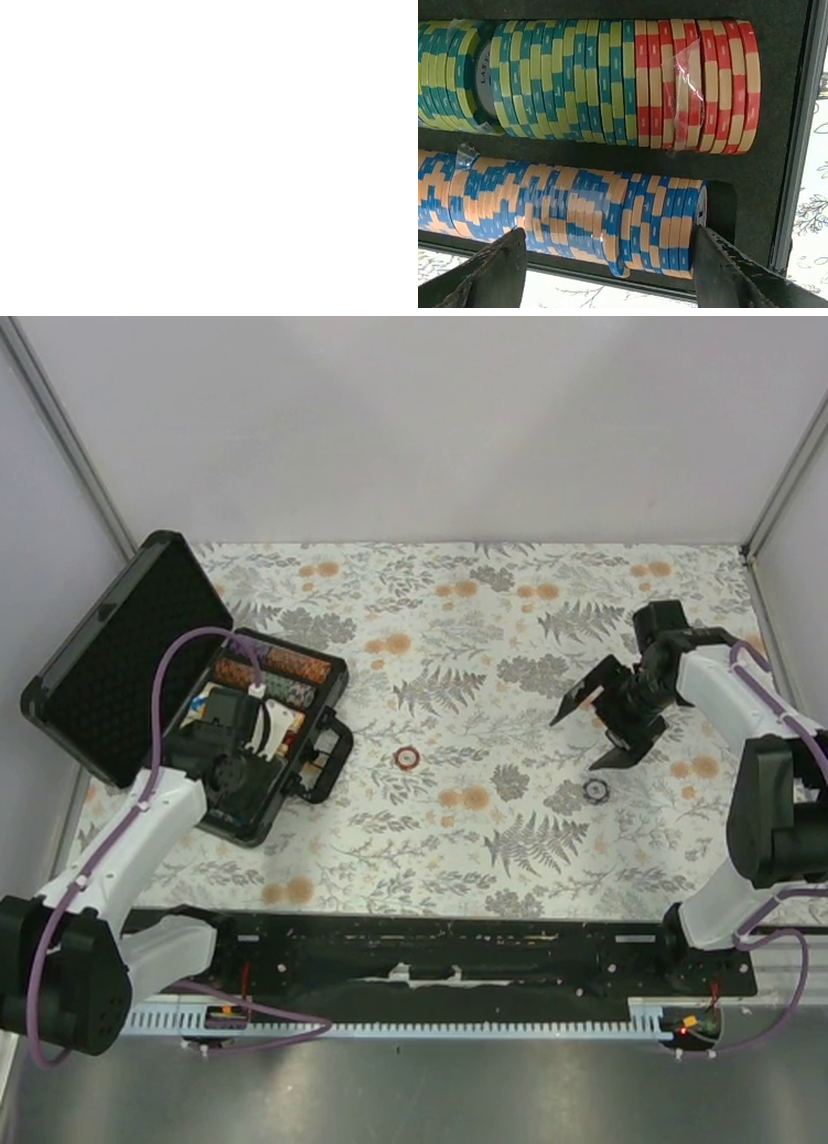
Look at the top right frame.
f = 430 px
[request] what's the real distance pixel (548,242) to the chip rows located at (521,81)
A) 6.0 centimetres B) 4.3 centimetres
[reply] A) 6.0 centimetres
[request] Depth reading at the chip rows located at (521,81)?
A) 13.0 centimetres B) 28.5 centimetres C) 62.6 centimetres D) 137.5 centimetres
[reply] A) 13.0 centimetres
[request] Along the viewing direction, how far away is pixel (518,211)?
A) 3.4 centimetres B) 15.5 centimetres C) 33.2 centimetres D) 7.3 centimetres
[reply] B) 15.5 centimetres
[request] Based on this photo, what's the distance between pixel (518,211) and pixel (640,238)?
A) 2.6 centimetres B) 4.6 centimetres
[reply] B) 4.6 centimetres
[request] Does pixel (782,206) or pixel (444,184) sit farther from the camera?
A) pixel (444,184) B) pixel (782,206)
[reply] A) pixel (444,184)
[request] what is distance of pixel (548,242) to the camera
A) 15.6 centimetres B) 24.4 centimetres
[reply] A) 15.6 centimetres
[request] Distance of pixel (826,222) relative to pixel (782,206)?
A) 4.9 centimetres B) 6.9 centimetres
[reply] B) 6.9 centimetres
